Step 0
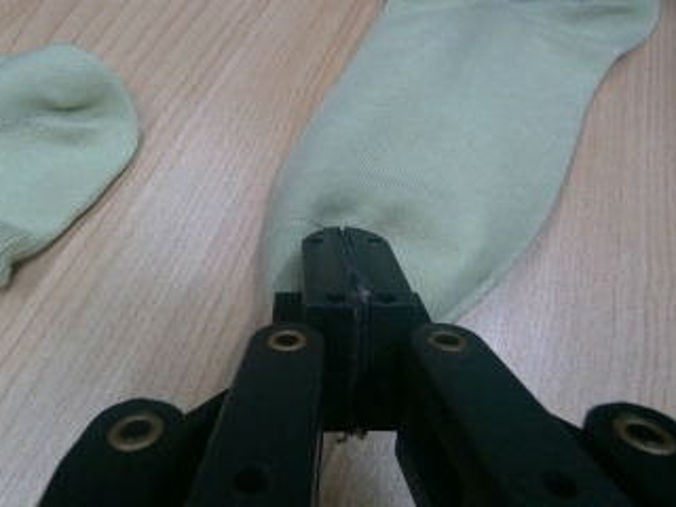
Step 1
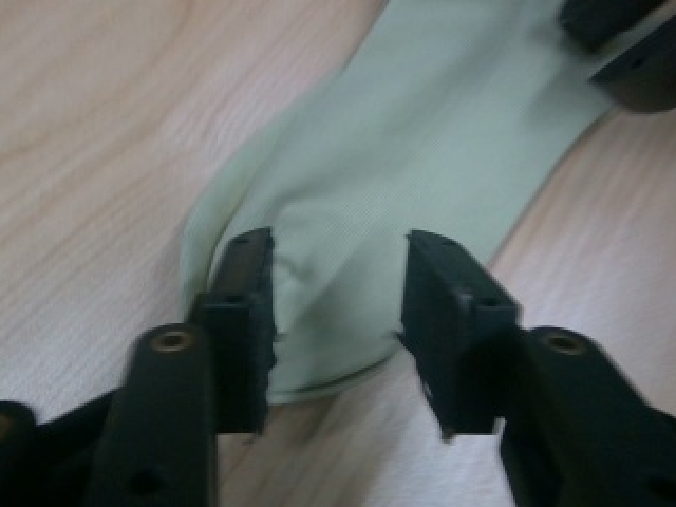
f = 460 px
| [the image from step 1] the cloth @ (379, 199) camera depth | 130 mm |
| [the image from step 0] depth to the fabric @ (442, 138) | 141 mm |
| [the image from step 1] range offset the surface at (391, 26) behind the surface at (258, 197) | 41 mm |
